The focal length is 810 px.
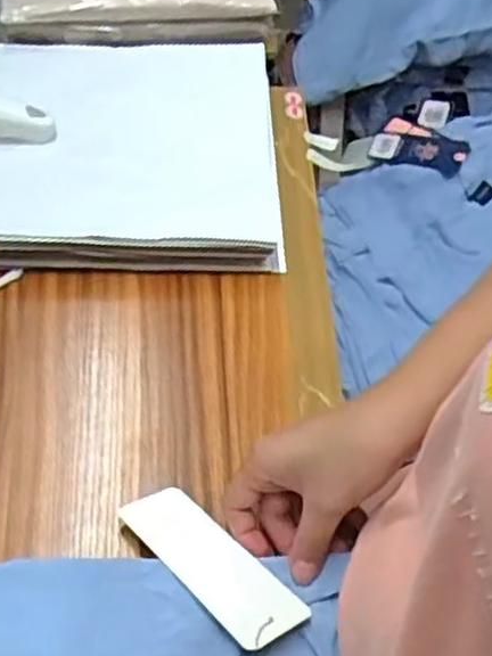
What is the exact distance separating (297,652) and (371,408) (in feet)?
0.436

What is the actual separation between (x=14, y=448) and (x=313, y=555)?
0.199 m

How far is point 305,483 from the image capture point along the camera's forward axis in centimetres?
42.5

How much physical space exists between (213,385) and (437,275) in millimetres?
589

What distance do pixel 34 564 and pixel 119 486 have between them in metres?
0.086

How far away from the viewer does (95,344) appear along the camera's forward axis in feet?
1.813

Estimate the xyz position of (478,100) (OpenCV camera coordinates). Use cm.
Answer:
(31.9, -30.8, 121.4)

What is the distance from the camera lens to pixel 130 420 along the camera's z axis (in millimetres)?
519

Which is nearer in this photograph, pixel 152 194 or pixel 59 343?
pixel 59 343

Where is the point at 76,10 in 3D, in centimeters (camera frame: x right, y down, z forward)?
(-13.2, -24.2, 66.2)

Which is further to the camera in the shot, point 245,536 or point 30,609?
point 245,536

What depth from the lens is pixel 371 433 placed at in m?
0.415

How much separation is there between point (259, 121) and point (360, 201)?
1.496 ft

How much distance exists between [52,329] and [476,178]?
710 millimetres

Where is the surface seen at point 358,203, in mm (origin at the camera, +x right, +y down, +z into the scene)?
(144, -158, 1108)

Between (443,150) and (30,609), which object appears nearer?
(30,609)

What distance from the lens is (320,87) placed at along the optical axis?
109.7 cm

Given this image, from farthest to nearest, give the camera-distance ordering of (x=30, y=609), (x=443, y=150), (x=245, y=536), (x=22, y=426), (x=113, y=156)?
(x=443, y=150) → (x=113, y=156) → (x=22, y=426) → (x=245, y=536) → (x=30, y=609)

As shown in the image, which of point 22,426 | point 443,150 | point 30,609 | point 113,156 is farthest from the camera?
point 443,150

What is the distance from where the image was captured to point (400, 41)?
1090 mm

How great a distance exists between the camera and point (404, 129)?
3.757 ft

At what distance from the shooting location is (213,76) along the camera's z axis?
26.78 inches

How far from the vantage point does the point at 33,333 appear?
55.7cm
